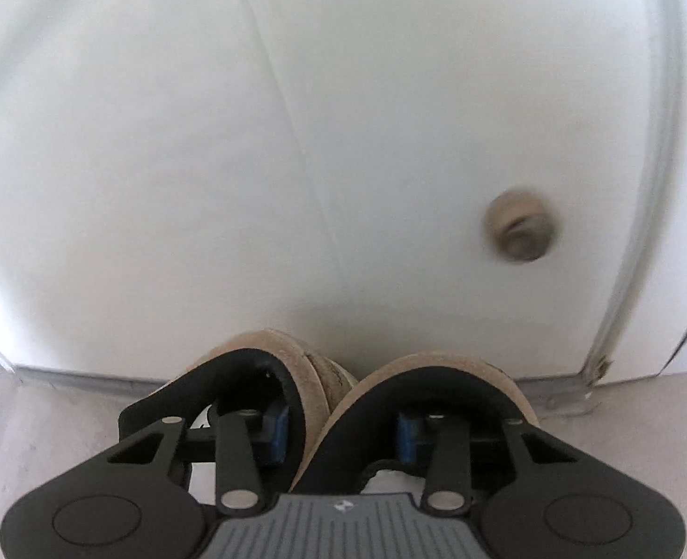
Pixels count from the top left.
How distant is the small round tan door stop near column 521, row 230 from pixel column 509, row 400?
(1) 120 millimeters
(2) 85 millimeters
1

Distance of pixel column 471, row 143 relative to pixel column 494, row 73?
(1) 81 millimeters
(2) 17 millimeters
(3) 37 millimeters
3

Please report the distance between the lens and the small round tan door stop near column 521, row 230.
(1) 361 millimeters
(2) 175 millimeters
2

Tell which is farther away: pixel column 183, row 181 or pixel column 512, row 339.
(1) pixel column 512, row 339
(2) pixel column 183, row 181
1

Give me the range from the camera to pixel column 509, row 400.
(1) 86 millimeters
(2) 130 millimeters
(3) 58 millimeters
(4) 38 millimeters
1

Is it the case that pixel column 494, row 73 is closer to the camera than pixel column 454, row 244?
(1) Yes
(2) No
1

